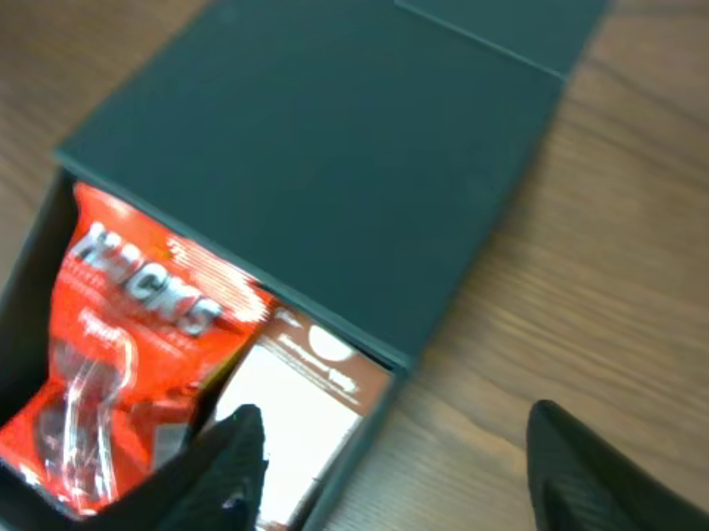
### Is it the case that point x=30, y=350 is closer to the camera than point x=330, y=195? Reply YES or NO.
NO

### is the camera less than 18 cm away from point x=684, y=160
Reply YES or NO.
NO

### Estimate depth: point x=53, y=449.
25.0 cm

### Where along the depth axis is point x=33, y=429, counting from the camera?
26.3 cm

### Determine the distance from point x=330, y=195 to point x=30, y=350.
19.6 cm

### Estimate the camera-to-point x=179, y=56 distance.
26.1 cm

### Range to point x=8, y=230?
35.1 cm

